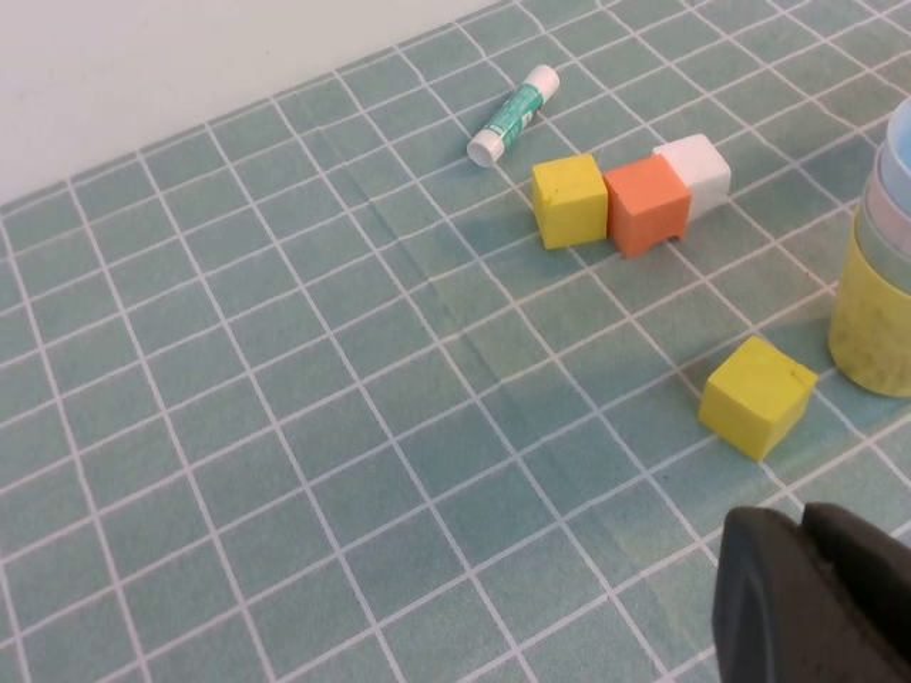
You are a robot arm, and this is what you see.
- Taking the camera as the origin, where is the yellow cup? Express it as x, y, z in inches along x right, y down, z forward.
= (7.0, -0.5, 14.9)
